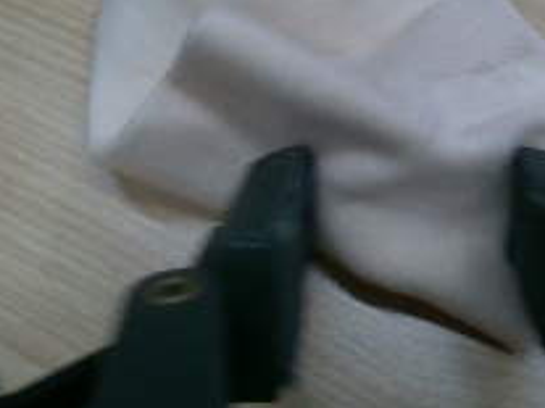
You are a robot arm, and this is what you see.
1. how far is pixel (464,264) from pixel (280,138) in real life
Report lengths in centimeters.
It comes to 3.7 cm.
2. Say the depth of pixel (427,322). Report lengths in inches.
I'd estimate 4.0 in.
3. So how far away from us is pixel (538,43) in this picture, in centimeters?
9.5 cm from the camera.
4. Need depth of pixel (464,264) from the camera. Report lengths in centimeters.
It's 8.8 cm away.
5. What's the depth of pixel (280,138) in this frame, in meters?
Close to 0.099 m.
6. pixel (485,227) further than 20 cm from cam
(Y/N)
N
